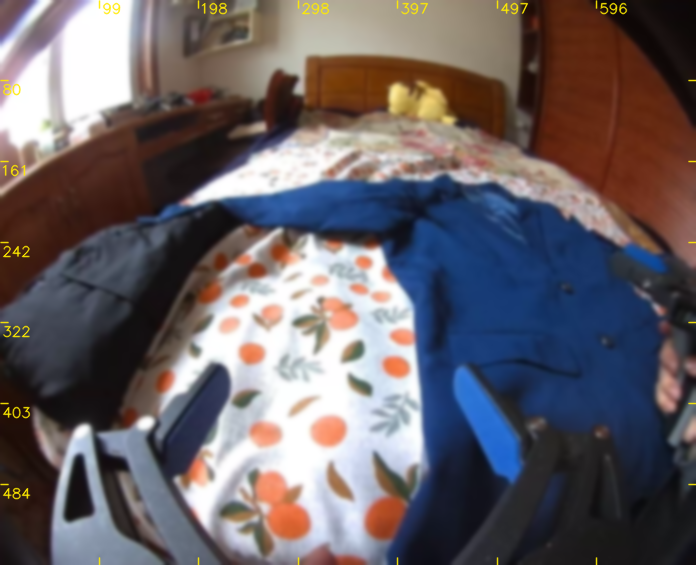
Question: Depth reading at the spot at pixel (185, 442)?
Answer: Approx. 6.7 centimetres

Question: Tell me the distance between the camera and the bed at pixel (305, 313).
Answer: Approx. 22.2 centimetres

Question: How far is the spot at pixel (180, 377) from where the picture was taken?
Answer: Approx. 16.4 centimetres

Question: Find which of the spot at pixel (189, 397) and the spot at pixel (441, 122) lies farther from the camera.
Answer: The spot at pixel (441, 122)

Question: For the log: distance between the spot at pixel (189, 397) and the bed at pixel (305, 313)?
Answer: Approx. 14.6 centimetres

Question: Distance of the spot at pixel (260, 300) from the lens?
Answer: Approx. 23.4 centimetres

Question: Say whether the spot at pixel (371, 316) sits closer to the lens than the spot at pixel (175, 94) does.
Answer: Yes

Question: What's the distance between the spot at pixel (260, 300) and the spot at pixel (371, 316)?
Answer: Approx. 9.9 centimetres

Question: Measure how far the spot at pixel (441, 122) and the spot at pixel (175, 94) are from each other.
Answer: Approx. 159.0 centimetres

